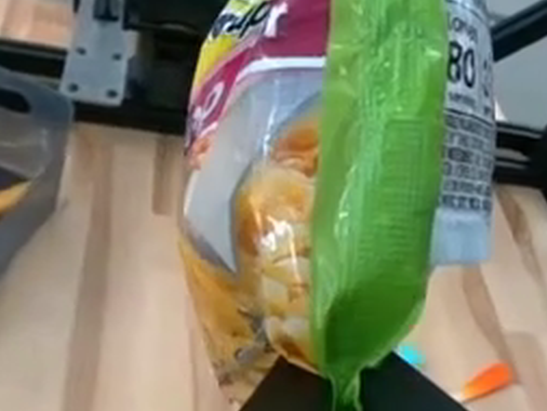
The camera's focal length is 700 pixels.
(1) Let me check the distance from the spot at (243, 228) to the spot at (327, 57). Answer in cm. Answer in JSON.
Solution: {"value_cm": 2.6}
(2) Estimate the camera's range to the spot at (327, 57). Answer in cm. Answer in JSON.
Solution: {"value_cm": 9.5}
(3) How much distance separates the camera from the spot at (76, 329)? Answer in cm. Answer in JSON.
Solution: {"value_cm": 43.2}
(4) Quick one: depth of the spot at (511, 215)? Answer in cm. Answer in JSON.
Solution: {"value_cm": 62.9}
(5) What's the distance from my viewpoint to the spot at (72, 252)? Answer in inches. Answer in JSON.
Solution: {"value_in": 18.7}
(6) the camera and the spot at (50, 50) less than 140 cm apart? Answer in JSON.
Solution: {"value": true}
